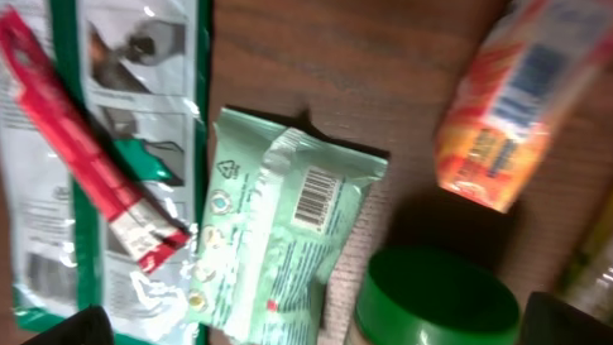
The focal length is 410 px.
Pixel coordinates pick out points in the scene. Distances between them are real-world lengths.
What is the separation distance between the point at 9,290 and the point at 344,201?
0.854 feet

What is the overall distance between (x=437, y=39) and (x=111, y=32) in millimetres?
151

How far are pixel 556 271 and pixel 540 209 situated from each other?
3.3 cm

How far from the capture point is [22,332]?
11.73 inches

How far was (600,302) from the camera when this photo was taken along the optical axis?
15.5 cm

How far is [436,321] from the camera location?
0.148 meters

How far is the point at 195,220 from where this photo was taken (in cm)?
22.1

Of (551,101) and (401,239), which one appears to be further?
(401,239)

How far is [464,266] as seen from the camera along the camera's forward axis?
192mm

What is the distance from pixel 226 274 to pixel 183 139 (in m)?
0.072

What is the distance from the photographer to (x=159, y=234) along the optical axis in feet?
0.715

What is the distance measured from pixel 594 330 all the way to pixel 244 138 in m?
0.157

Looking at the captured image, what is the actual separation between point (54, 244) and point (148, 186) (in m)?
0.083

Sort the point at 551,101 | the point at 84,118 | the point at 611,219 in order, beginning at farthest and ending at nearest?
the point at 84,118 > the point at 611,219 > the point at 551,101

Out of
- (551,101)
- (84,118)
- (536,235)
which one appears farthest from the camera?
(84,118)

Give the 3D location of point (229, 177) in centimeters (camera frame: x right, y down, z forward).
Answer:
(-3.7, 0.3, 19.7)

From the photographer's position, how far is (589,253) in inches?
6.90

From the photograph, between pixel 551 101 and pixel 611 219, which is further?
pixel 611 219

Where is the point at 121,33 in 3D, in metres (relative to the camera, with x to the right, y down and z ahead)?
(-0.088, -0.066, 0.196)

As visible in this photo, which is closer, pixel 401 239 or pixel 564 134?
pixel 564 134

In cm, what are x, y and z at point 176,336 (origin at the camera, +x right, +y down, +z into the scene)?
(-8.0, 10.0, 24.7)

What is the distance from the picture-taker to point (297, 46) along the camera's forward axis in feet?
0.638

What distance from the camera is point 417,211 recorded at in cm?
20.3
